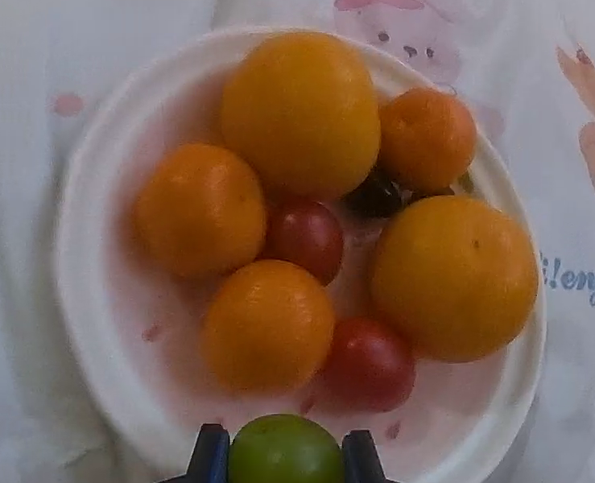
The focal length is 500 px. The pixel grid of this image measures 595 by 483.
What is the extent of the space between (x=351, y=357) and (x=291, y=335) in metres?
0.029

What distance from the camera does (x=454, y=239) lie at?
16.2 cm

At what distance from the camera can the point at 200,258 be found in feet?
0.486

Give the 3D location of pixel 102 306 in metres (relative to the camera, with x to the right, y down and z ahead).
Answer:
(-0.057, 0.018, 0.137)

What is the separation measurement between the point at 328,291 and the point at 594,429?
0.166 m

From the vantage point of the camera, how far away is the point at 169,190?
14.4cm

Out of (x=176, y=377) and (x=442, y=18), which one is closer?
(x=176, y=377)

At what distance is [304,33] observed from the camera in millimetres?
163

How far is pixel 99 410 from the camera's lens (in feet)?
0.447

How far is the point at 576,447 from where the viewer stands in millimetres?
205

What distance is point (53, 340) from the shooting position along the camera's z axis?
5.38 inches

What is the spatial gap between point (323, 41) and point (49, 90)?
0.097m

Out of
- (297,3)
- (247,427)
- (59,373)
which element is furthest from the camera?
(297,3)

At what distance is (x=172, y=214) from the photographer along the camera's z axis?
0.144 meters

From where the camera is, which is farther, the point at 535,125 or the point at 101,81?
the point at 535,125

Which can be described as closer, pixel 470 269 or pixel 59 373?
pixel 59 373

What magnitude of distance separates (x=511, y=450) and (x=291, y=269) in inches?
5.18

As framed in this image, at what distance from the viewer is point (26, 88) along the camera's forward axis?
0.152 meters

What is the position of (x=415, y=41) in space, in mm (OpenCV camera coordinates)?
(61, -105, 239)

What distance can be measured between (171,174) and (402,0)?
0.586 ft

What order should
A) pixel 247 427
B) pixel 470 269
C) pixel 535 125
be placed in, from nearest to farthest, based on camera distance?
pixel 247 427
pixel 470 269
pixel 535 125

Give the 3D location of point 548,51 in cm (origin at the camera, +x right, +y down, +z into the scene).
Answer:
(16.4, -13.1, 28.3)

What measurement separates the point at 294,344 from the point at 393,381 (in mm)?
45
